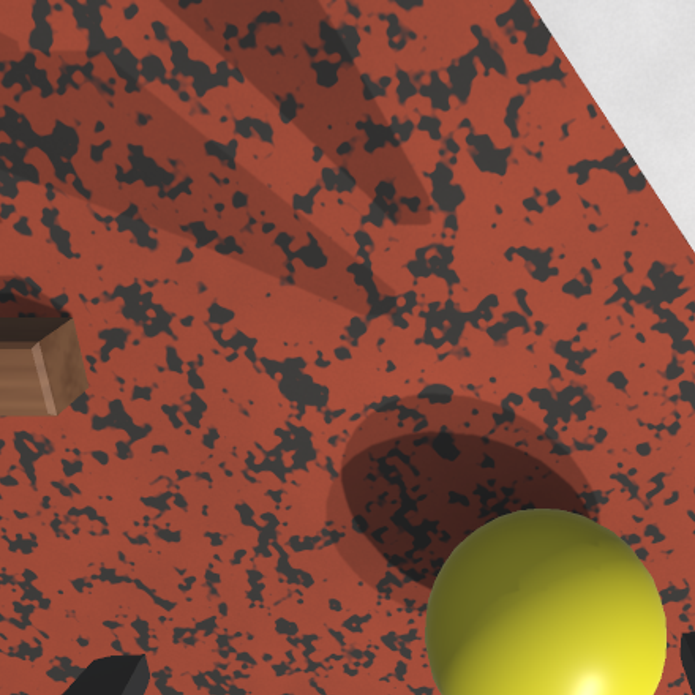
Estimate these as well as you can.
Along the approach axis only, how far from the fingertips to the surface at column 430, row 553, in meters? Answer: Estimated 0.085 m.
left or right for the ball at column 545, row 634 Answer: Right, as far as I can tell.
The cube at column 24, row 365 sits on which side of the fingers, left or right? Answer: Left, I think.
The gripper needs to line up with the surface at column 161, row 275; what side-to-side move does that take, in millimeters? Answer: Looks like 62 mm left.
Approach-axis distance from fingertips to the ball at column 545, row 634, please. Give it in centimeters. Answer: 3.3 cm in the pointing direction.
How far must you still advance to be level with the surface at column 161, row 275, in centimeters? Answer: Approx. 8.7 cm.
